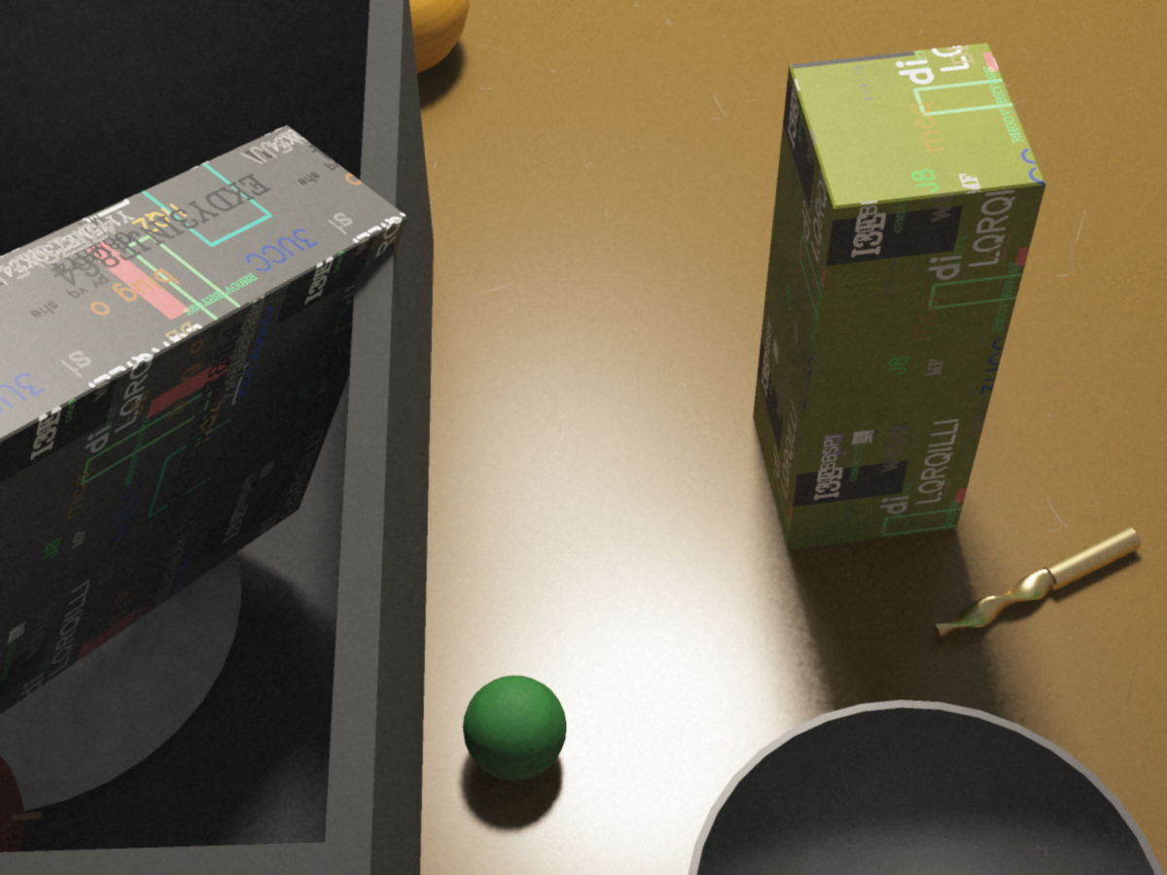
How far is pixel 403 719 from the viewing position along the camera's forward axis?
26.39 inches

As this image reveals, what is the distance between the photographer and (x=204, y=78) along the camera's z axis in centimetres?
81.6

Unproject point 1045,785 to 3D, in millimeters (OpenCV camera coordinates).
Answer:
(167, 126, 703)

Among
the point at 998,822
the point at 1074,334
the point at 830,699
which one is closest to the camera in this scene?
the point at 998,822

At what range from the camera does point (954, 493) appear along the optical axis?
79.7 centimetres

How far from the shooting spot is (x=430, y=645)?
0.79 m

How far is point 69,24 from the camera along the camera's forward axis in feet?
2.60

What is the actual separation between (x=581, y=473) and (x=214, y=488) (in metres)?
0.19

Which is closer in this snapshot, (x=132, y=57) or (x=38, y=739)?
(x=38, y=739)

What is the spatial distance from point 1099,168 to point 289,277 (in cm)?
47.0

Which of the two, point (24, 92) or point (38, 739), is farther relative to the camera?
point (24, 92)

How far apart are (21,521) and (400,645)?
140 millimetres

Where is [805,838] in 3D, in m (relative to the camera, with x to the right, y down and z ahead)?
(0.082, 0.148, 0.718)

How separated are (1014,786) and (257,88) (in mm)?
418

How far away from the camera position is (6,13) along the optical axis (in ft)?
2.58

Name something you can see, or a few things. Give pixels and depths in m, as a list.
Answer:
- box (889,288): 0.686 m
- ball (514,727): 0.722 m

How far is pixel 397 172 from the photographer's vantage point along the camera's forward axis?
2.340ft

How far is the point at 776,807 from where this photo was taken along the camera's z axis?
2.330 feet
